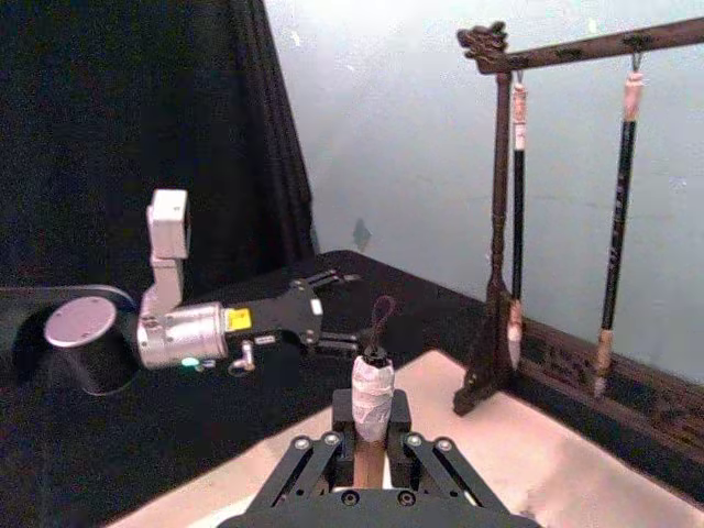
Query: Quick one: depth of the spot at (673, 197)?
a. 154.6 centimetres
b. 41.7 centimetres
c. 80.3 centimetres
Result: b
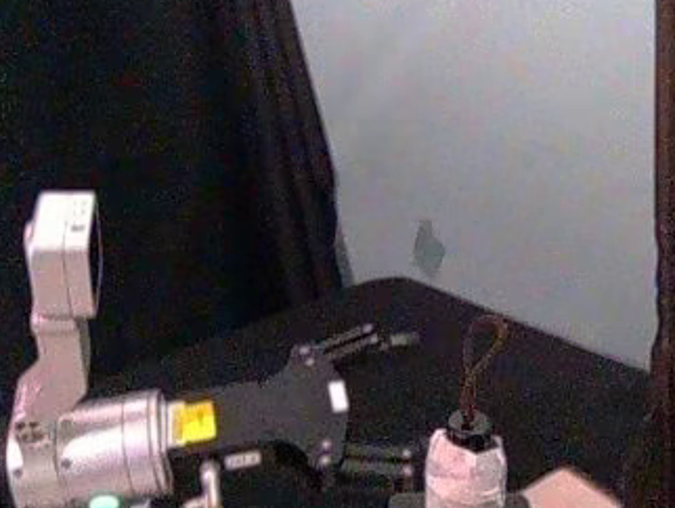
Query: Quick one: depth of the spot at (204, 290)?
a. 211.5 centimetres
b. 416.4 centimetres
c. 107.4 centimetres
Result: c
